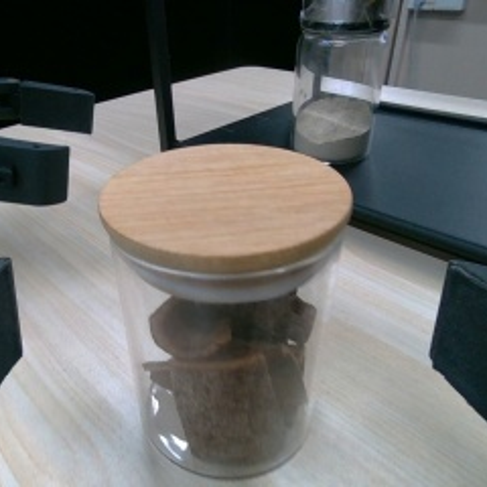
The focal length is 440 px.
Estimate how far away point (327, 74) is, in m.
0.29
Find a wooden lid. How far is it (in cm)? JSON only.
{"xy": [228, 207], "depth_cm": 11.1}
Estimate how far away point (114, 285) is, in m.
0.23
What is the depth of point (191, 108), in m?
0.49
